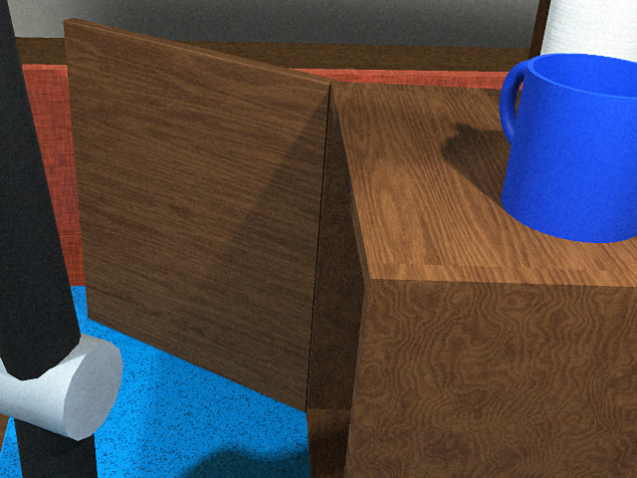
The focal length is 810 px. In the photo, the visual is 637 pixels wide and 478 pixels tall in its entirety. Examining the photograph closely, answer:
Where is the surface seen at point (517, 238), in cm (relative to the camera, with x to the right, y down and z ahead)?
(10.1, 0.0, 41.3)

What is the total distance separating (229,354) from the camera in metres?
0.791

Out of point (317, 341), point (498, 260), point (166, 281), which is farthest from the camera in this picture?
point (166, 281)

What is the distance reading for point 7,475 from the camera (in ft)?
2.233

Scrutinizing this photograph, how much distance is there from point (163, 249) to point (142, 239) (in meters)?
0.026

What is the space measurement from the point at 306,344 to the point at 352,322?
0.051 meters

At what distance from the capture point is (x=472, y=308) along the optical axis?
37.8cm

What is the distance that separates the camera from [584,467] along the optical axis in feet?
1.412

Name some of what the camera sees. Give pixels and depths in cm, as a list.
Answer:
- mug (585,143): 39.1 cm

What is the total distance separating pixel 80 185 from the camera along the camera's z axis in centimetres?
80.5

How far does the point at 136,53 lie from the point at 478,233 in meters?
0.405

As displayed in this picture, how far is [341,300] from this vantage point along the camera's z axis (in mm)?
702

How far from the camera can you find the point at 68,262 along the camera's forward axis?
1.018 m

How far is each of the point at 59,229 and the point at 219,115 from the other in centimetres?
40.2

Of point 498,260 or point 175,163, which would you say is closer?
point 498,260

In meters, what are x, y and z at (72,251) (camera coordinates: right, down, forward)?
(-0.308, 0.016, 1.012)

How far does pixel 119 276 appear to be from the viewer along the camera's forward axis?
32.62 inches

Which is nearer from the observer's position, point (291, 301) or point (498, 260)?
point (498, 260)
